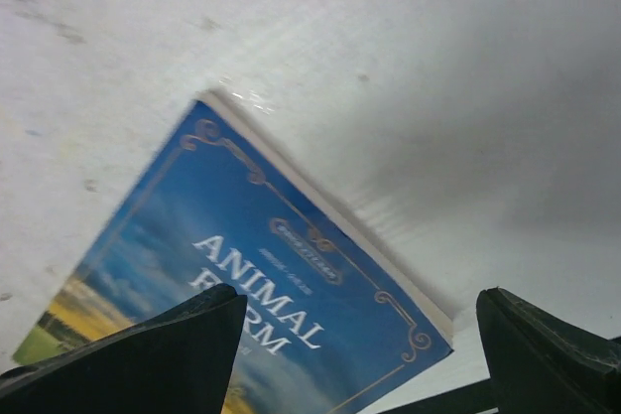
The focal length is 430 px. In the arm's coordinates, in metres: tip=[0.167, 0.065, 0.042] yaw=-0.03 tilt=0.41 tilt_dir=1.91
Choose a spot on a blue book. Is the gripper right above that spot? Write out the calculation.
Blue book: at (222, 218)
Going straight down, the gripper lands at: (373, 239)
Gap right in the picture: about -0.065 m
Gap up in the picture: about 0.006 m
Picture right, in the arm's axes = (cos(yaw), sin(yaw)) = (cos(-0.03), sin(-0.03)) = (1.000, -0.030)
Picture up, in the arm's axes = (-sin(yaw), cos(yaw)) = (0.030, 1.000)
Move = gap right * picture right + gap up * picture up = -0.065 * (1.000, -0.030) + 0.006 * (0.030, 1.000) = (-0.065, 0.008) m
Target = tip + move = (0.167, 0.065) + (-0.065, 0.008) = (0.102, 0.073) m
Length of the move = sqrt((-0.065)^2 + 0.008^2) = 0.065 m
Lined up (within 0.02 m)? 0.065 >= 0.02, so no
